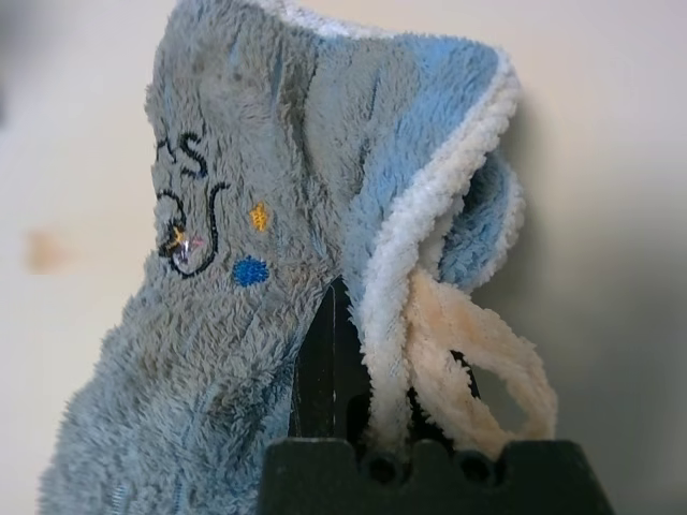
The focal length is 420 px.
**Question:** Is the rag @ (x=214, y=354) less than 0.3m away from where the picture was taken? Return a boolean.
**Answer:** True

**Question:** Looking from the camera, how much further away is the surface at (x=485, y=29) than the surface at (x=427, y=413) (m)? Round it.
**Answer:** 0.06m

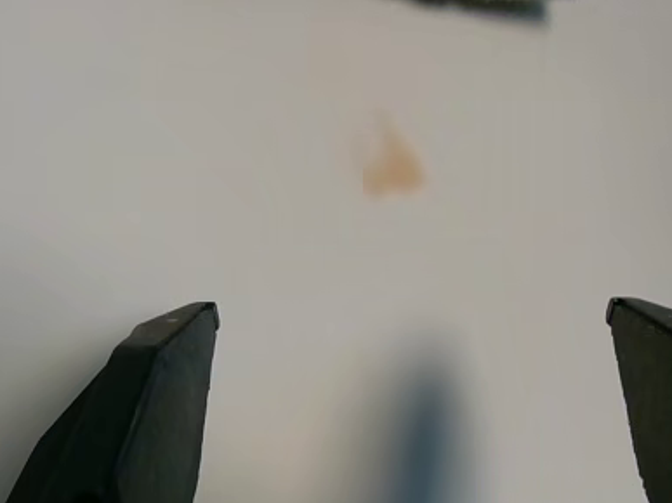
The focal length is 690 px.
**Question:** Is the surface at (x=39, y=269) less than 0.063m away from where the picture was taken? Return a boolean.
**Answer:** False

**Question:** Looking from the camera, how much further away is the surface at (x=664, y=368) than the surface at (x=131, y=481) (m)? Round it.
**Answer:** 0.02m

